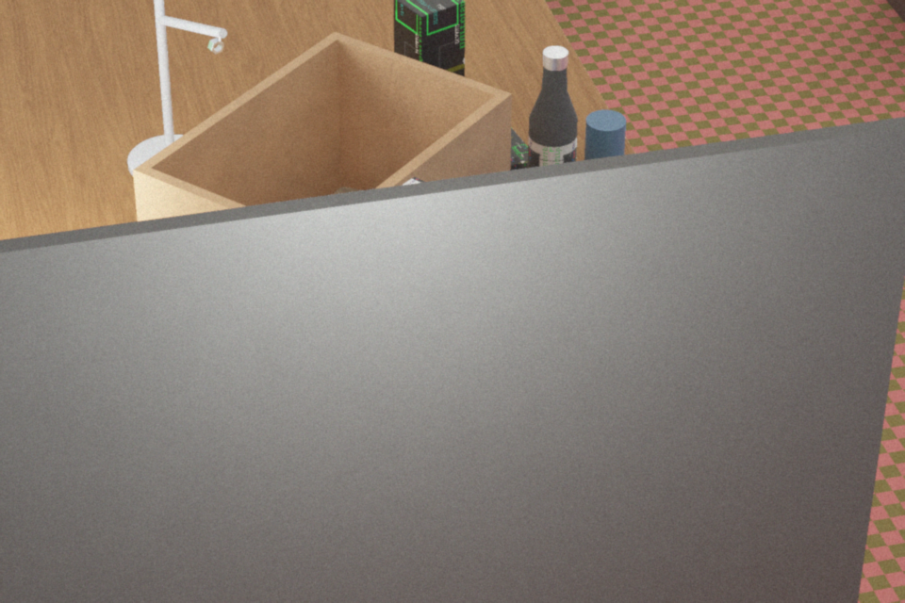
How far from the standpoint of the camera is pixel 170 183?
2630 millimetres

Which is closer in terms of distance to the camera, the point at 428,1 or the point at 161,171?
the point at 161,171

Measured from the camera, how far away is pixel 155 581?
2.293 metres

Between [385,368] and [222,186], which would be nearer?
[385,368]

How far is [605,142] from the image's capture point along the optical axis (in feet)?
9.914

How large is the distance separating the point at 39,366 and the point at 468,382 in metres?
0.408

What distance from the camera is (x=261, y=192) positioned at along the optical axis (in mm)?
2866

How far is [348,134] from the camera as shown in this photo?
116.63 inches

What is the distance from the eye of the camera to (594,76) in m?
4.761

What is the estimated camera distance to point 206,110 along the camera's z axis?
3176 mm

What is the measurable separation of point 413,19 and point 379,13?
397mm

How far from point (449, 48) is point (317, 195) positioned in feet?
0.862

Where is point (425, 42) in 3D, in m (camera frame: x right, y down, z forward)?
(-0.034, -0.330, 3.014)

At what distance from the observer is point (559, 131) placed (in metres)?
2.878

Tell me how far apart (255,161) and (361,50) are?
0.628 feet

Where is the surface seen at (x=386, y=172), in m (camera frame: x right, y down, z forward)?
(-0.082, -0.161, 2.957)

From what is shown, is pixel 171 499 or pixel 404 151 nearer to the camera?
pixel 171 499

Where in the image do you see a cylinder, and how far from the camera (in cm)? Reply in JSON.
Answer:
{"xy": [604, 135], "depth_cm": 301.5}
